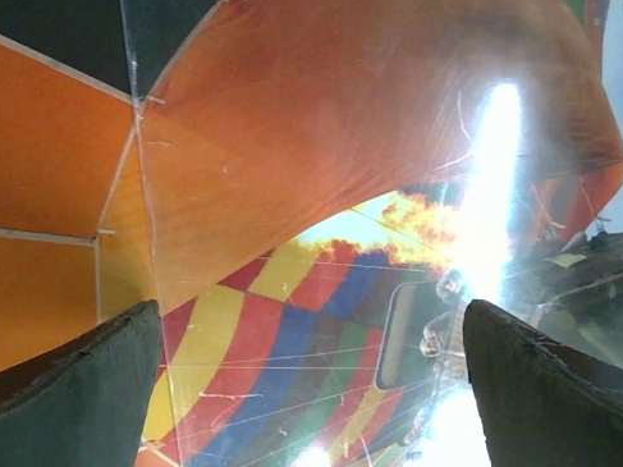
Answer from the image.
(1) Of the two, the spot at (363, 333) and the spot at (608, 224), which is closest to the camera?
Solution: the spot at (363, 333)
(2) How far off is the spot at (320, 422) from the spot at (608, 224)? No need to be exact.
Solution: 14cm
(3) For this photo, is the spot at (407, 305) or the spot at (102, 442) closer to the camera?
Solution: the spot at (102, 442)
